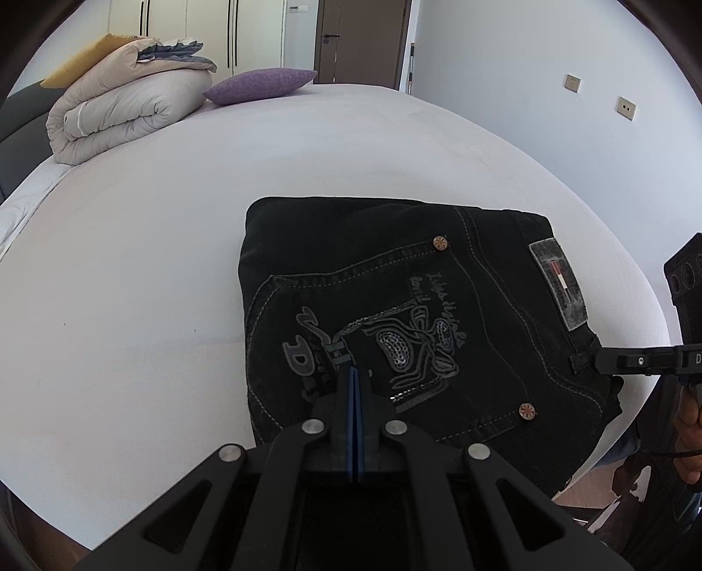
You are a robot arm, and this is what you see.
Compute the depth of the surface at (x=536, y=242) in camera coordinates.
0.181 m
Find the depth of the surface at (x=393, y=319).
0.145 m
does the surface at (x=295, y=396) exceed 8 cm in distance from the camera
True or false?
true
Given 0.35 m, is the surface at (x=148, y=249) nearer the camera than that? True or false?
true
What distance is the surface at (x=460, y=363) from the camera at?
0.133 m
